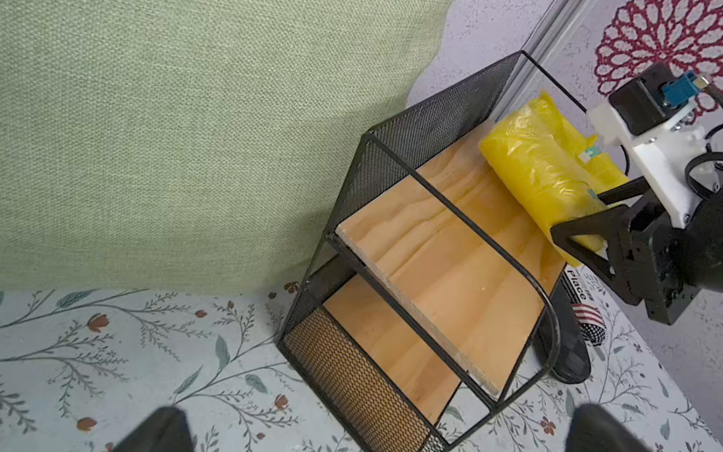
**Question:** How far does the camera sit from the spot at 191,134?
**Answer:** 27.7 centimetres

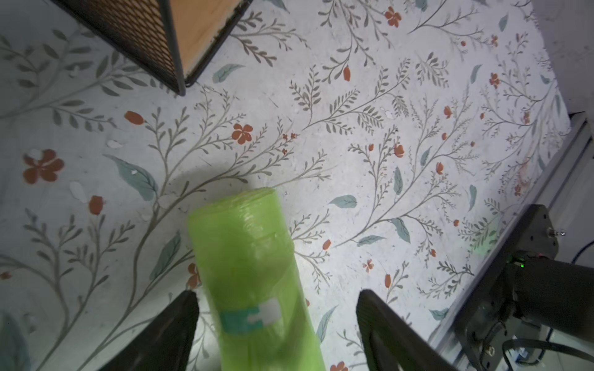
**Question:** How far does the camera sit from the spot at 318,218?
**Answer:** 15.9 centimetres

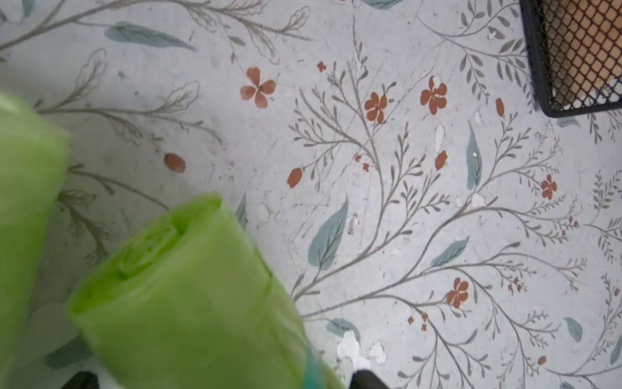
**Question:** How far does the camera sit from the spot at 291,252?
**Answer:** 13.4 centimetres

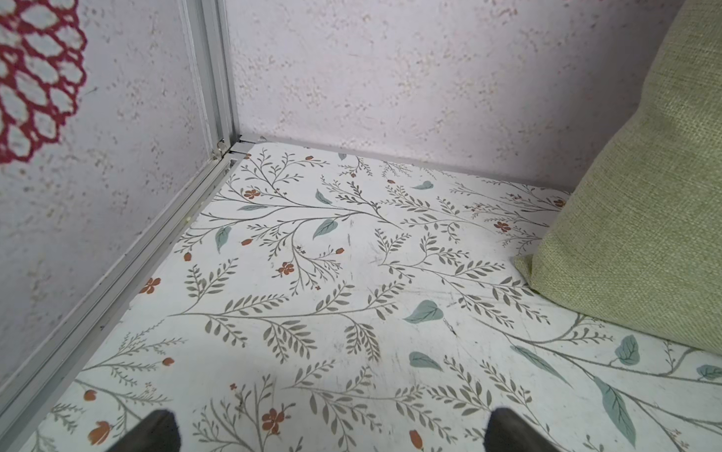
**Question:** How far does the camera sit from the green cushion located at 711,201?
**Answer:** 18.9 centimetres

